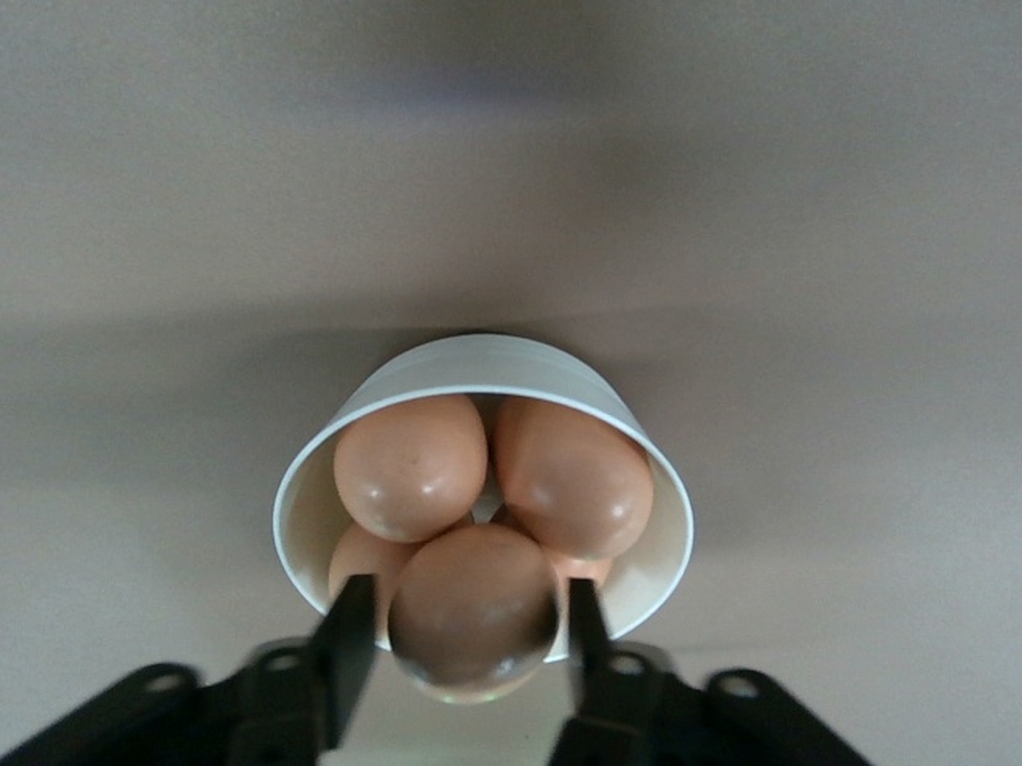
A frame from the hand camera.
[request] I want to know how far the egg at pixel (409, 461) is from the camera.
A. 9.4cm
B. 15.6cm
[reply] B. 15.6cm
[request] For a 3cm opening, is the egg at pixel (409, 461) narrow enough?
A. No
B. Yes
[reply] A. No
